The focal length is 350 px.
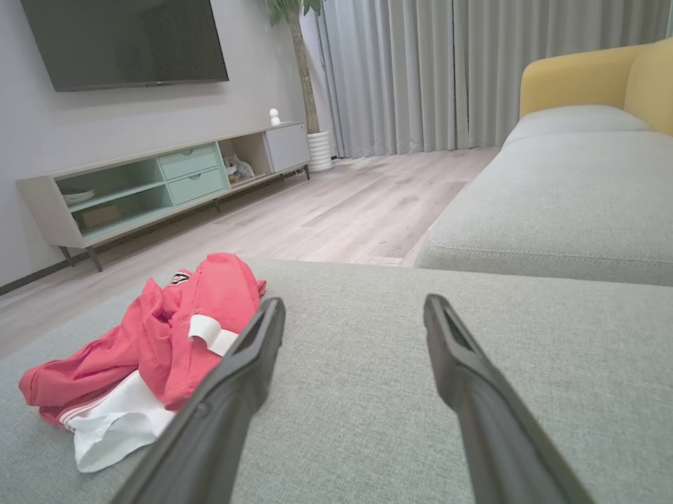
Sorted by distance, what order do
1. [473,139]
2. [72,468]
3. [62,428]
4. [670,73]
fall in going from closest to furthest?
[72,468] < [62,428] < [670,73] < [473,139]

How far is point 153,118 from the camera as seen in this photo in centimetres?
231.0

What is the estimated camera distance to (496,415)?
64 millimetres

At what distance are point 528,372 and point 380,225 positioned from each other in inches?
59.42

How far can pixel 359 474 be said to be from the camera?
0.608 ft

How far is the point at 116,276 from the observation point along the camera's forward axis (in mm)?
1711

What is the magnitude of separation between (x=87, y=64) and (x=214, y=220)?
1.03 metres

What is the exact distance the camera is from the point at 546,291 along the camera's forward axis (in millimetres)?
330

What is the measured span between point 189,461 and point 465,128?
3.68m

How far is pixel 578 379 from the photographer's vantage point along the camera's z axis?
21.3 centimetres

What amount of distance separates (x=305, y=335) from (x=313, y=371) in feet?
0.17

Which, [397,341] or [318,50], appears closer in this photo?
[397,341]

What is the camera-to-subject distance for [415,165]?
9.749ft

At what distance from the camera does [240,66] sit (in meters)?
2.87

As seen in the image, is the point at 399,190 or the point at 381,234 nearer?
the point at 381,234

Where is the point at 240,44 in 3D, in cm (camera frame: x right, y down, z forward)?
(-75.1, -163.4, 286.1)

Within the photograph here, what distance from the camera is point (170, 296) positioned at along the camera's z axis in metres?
0.34

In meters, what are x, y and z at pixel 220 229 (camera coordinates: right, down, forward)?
(-0.706, -0.135, 2.155)

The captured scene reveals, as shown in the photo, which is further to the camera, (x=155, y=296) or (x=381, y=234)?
(x=381, y=234)

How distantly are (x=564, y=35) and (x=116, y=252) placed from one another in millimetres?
3582

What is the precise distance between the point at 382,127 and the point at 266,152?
1514 mm

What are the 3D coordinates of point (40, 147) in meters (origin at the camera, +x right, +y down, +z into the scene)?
(-1.513, -0.535, 1.817)

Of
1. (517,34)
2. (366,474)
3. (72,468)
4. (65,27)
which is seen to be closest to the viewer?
(366,474)
